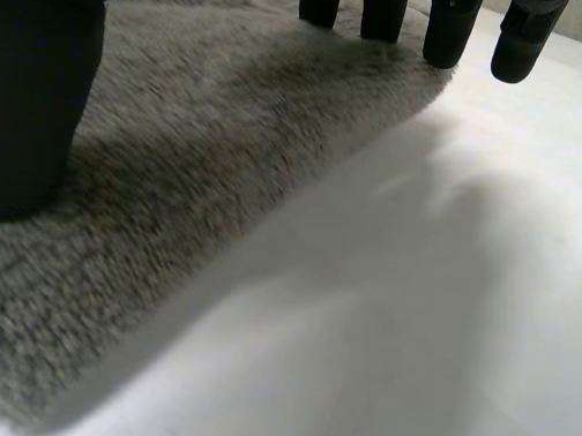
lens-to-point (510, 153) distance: 23 cm
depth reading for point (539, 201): 19 cm
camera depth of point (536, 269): 16 cm
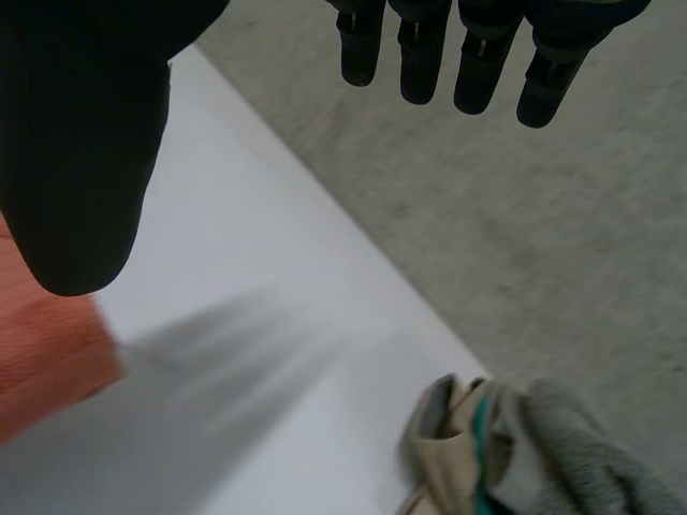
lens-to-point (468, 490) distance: 29 cm
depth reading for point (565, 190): 60 cm
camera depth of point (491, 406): 38 cm
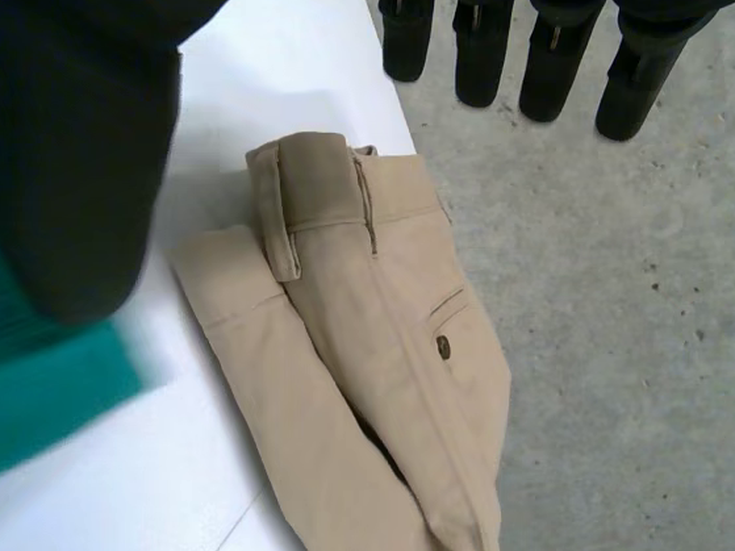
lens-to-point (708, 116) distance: 49 cm
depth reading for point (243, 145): 27 cm
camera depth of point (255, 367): 20 cm
